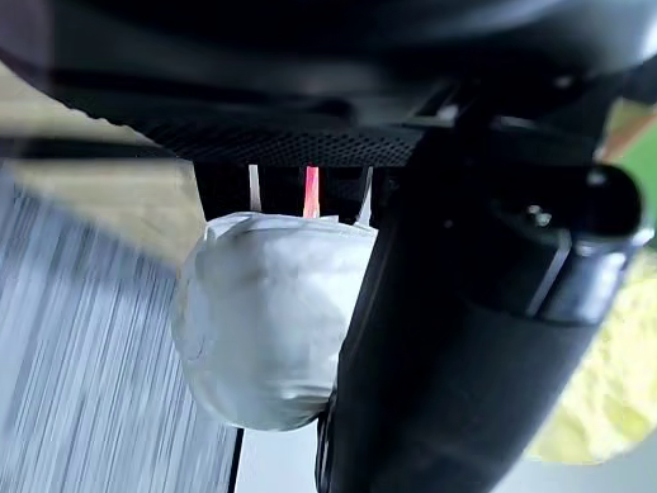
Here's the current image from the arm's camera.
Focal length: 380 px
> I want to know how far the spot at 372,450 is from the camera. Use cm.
The spot at 372,450 sits about 6.2 cm away.
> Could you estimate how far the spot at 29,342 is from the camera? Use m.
Somewhere near 0.943 m.
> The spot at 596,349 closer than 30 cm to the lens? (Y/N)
Y
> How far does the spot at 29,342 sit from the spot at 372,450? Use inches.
It comes to 46.6 in.
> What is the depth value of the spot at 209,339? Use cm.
Roughly 10.4 cm.
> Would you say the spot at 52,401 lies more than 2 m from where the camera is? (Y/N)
N
